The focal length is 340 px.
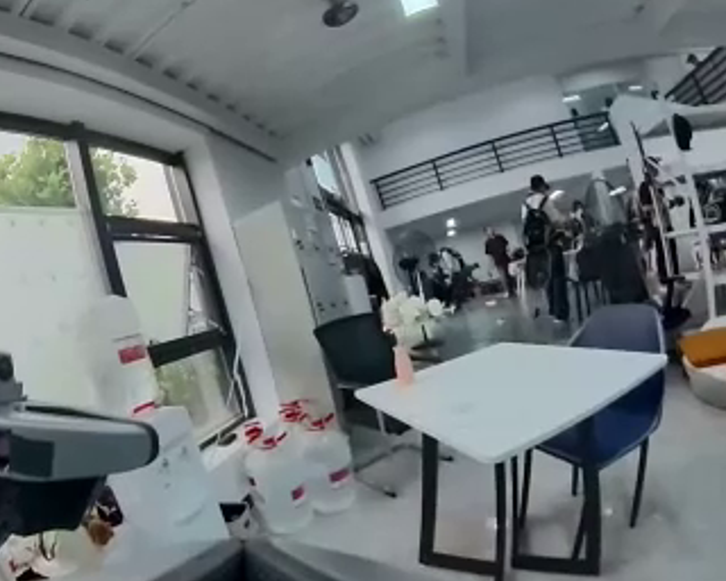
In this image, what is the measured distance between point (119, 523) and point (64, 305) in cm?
113.1

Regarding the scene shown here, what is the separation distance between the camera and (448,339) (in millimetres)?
4548

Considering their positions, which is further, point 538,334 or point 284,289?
point 538,334

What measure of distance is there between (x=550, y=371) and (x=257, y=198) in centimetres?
264.2

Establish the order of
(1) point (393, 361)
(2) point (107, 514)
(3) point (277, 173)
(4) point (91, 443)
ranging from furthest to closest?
(3) point (277, 173)
(1) point (393, 361)
(2) point (107, 514)
(4) point (91, 443)

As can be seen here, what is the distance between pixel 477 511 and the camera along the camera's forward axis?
1.45 m

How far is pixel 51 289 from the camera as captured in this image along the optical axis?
124.8 cm

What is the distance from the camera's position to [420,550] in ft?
3.79

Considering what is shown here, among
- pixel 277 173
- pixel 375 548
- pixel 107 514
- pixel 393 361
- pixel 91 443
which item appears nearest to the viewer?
pixel 91 443

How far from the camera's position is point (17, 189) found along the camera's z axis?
46.97 inches

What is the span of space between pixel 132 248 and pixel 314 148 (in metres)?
2.23

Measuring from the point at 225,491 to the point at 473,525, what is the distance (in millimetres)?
1282

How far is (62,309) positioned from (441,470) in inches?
89.73

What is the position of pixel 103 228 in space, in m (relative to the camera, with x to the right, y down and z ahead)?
(-1.401, -0.427, 1.578)

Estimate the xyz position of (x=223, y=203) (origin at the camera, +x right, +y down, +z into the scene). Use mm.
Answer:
(-985, -682, 2416)

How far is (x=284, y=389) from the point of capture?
2.39 m

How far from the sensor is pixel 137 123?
1898 millimetres

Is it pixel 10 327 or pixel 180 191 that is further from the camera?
pixel 180 191

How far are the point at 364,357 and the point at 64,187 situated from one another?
2054mm

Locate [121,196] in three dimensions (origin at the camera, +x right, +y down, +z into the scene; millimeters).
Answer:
(-1500, -699, 1880)

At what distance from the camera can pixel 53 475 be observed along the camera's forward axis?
0.11 meters

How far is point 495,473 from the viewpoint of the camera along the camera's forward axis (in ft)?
2.71

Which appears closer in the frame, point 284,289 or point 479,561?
point 479,561
